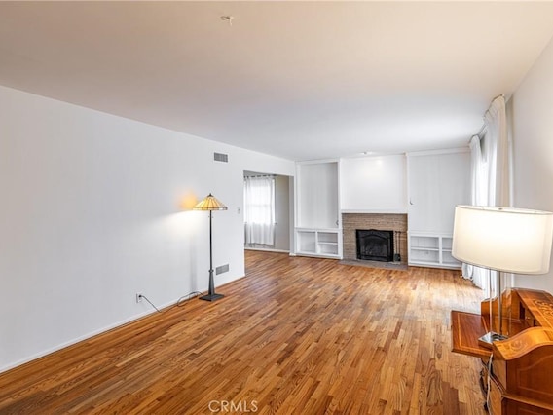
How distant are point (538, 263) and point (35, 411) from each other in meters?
3.27

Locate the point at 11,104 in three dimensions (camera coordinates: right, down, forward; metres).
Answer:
(-2.36, -0.91, 2.64)

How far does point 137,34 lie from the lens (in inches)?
69.3

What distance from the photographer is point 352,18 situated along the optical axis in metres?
1.58

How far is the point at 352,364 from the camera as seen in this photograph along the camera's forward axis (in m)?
2.53

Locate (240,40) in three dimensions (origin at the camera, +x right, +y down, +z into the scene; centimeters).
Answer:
(-22, -105, 182)

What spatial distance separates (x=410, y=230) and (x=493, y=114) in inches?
143

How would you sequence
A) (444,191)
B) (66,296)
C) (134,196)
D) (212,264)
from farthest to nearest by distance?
1. (444,191)
2. (212,264)
3. (134,196)
4. (66,296)

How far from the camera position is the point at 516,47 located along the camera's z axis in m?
1.88

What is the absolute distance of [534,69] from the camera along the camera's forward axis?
6.87ft

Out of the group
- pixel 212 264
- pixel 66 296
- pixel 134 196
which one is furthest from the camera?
pixel 212 264

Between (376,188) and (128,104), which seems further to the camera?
(376,188)

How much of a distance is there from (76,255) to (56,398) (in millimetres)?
1357

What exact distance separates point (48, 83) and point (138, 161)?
1.31 m

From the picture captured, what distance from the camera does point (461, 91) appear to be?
2.67 m

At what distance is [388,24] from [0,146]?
3233 mm

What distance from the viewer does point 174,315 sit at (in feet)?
12.5

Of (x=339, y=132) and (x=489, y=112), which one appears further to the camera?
(x=339, y=132)

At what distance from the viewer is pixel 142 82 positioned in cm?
248

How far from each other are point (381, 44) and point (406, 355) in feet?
8.65

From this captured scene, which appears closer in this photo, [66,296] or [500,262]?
[500,262]

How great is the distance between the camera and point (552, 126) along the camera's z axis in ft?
5.77

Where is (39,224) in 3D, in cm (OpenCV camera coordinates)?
(-226, 16, 282)
